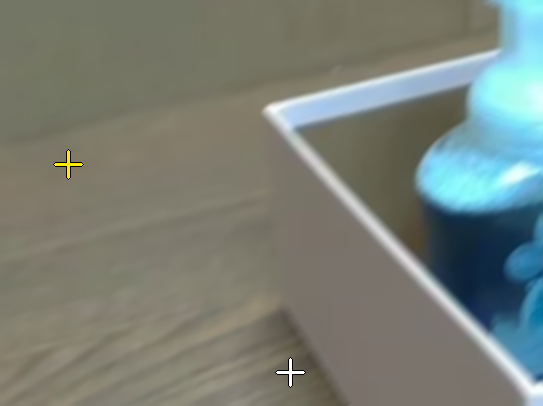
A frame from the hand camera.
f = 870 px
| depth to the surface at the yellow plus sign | 56.3 centimeters. |
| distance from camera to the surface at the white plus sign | 37.2 centimeters. |
